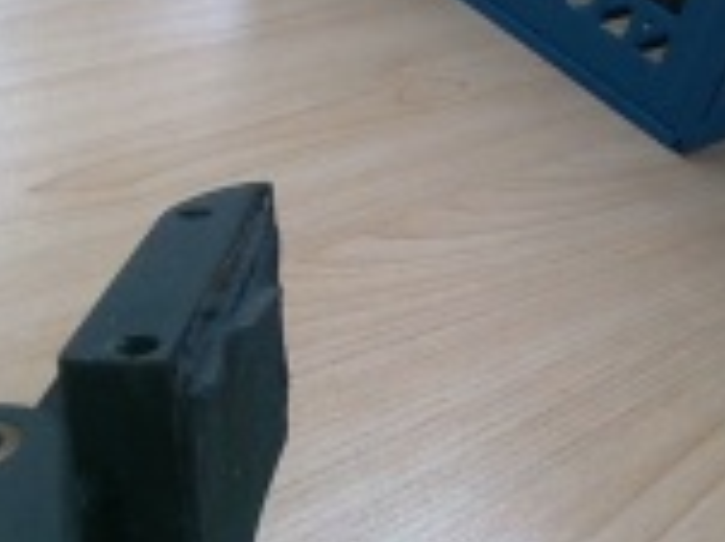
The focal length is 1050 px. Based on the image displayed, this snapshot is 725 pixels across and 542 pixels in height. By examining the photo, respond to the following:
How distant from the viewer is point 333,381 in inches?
9.82

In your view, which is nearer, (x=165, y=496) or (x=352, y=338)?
(x=165, y=496)

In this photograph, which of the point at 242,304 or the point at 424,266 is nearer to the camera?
the point at 242,304

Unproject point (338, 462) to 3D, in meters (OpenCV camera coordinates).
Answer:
(-0.005, 0.042, 0.231)

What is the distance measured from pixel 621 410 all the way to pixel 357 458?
0.072m

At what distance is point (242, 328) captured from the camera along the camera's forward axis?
90mm

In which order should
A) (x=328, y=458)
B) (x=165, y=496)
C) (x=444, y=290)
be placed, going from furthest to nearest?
(x=444, y=290), (x=328, y=458), (x=165, y=496)

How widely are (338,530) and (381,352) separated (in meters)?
0.054

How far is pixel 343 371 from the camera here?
0.825ft

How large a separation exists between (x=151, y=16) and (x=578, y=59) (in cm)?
15.2

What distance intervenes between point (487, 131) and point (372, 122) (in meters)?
0.039

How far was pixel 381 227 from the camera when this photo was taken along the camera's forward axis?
297 millimetres

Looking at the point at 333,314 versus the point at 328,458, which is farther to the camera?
the point at 333,314

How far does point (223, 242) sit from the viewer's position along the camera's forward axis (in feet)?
0.313

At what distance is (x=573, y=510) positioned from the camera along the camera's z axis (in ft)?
0.761

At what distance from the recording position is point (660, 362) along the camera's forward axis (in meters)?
0.275

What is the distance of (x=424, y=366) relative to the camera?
25.9cm

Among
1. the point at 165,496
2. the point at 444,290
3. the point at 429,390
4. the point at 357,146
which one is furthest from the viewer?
the point at 357,146

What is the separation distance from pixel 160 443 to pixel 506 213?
0.802 ft

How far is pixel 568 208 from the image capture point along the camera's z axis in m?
0.321

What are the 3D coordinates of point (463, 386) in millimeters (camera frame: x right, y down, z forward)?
(25, 28, 256)

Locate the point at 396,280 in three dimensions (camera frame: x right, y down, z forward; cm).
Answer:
(1.0, 0.3, 28.0)

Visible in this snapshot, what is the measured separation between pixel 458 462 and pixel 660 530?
0.049 m
